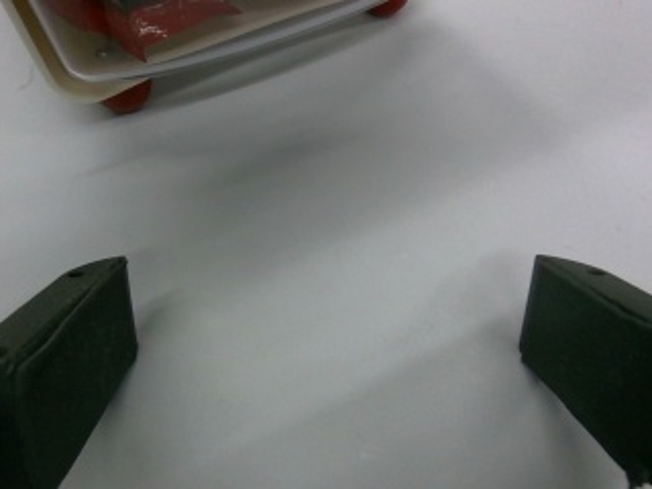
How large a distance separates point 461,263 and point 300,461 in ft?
0.194

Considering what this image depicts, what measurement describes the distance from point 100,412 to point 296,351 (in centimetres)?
4.1

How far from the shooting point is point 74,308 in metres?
0.065

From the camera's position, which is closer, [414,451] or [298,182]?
[414,451]

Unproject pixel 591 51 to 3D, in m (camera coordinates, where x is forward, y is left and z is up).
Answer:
(0.153, -0.088, 0.064)

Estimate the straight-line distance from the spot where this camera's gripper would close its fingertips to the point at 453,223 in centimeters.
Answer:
3.4

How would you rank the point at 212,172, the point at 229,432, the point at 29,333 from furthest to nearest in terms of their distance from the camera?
the point at 212,172, the point at 229,432, the point at 29,333

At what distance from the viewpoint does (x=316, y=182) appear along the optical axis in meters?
0.119

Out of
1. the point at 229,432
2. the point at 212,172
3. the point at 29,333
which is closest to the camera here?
the point at 29,333

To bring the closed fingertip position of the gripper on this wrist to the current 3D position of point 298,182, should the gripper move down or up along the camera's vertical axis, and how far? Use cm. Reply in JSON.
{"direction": "up", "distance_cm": 2.4}

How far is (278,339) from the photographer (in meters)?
0.098

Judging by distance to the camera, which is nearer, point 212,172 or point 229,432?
point 229,432

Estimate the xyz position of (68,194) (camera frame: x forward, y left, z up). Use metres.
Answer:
(0.111, 0.068, 0.013)

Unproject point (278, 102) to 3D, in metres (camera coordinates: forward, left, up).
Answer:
(0.132, 0.015, 0.043)

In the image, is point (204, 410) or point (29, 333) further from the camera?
point (204, 410)

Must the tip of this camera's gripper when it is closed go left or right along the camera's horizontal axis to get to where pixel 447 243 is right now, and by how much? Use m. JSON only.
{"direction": "right", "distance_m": 0.029}

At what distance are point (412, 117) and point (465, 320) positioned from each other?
6.3cm

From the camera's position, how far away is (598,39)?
15.7cm

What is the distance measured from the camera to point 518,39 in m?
0.154

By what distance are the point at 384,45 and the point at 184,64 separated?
7.0 centimetres

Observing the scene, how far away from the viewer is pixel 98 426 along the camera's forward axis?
0.086 meters

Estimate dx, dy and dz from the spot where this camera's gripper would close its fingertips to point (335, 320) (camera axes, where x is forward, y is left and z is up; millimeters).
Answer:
(-12, -1, -10)

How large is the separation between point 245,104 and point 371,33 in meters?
0.053

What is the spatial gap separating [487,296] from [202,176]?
0.257 feet

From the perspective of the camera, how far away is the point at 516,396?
0.097 meters

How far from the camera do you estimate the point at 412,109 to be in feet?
0.442

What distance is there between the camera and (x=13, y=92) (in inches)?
4.98
